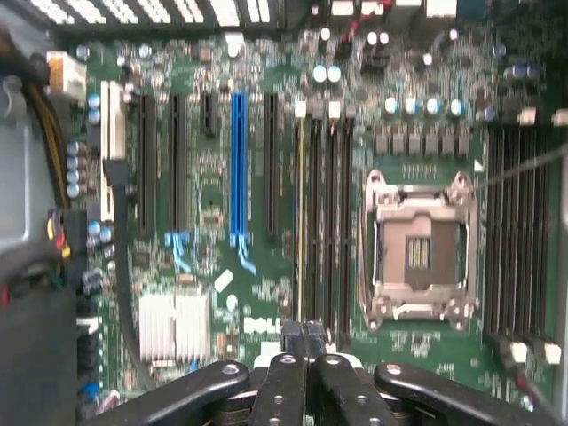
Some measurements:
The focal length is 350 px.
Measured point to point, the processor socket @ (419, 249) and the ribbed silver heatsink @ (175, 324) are 165 millimetres apart.
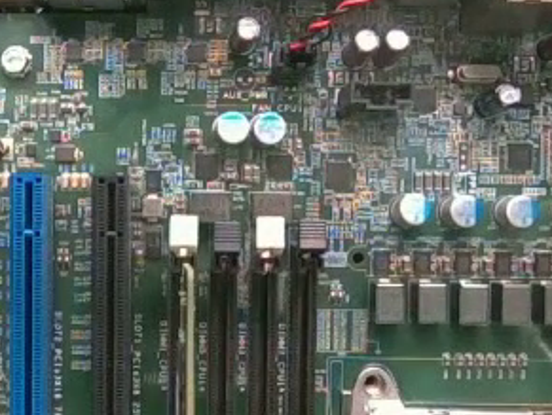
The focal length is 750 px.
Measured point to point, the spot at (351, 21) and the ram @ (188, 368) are 98 millimetres apart.
